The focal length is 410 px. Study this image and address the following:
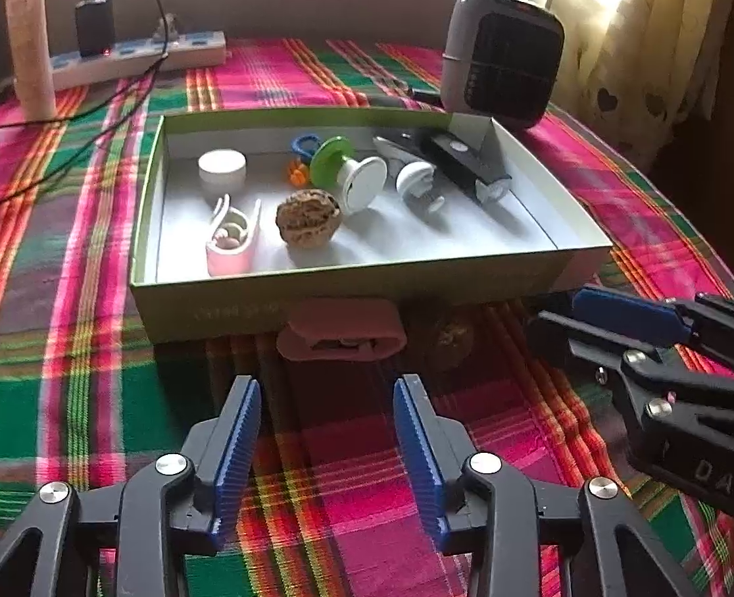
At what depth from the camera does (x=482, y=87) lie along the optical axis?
0.321 metres

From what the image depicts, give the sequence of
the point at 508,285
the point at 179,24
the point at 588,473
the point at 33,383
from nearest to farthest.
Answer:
the point at 33,383, the point at 588,473, the point at 508,285, the point at 179,24

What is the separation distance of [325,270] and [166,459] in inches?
3.44

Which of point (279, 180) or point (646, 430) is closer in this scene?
point (646, 430)

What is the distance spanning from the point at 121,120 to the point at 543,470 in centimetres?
36.4

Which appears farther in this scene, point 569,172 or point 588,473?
point 569,172

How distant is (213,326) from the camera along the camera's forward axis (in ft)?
0.489

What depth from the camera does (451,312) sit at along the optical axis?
164 mm

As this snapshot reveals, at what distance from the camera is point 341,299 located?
0.511 ft

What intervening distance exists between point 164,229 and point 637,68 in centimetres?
89.2

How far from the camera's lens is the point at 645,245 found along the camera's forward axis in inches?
11.10

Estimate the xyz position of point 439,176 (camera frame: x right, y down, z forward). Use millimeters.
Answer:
(52, -84, 270)

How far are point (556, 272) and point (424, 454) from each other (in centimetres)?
14.9

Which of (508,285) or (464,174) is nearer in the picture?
(508,285)

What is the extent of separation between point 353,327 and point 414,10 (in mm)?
638

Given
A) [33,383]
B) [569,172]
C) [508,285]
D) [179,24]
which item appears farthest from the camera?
[179,24]

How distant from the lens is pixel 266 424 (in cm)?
14.1

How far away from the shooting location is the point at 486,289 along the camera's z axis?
0.614 feet

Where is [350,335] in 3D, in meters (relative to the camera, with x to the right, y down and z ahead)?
(-0.006, 0.013, 0.147)

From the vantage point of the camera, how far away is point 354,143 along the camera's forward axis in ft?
0.865

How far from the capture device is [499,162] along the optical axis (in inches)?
11.16

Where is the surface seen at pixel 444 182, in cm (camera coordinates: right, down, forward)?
(5.4, -7.8, 26.5)

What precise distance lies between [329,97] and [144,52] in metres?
0.216
